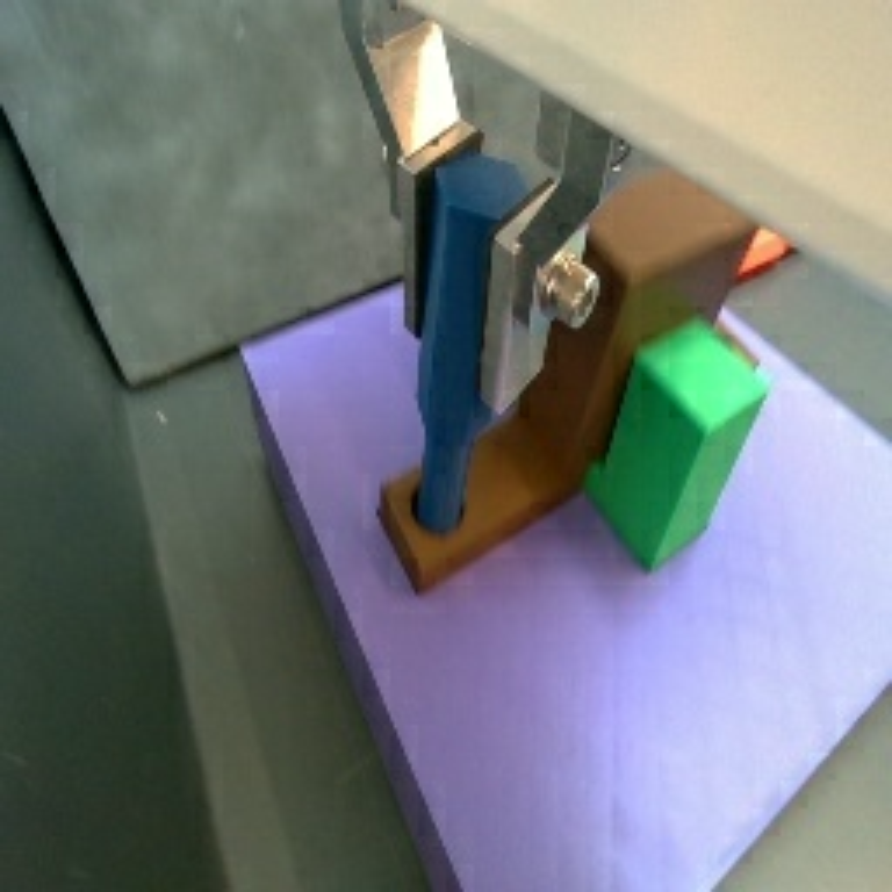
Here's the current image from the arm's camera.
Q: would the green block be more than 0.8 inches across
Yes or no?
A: yes
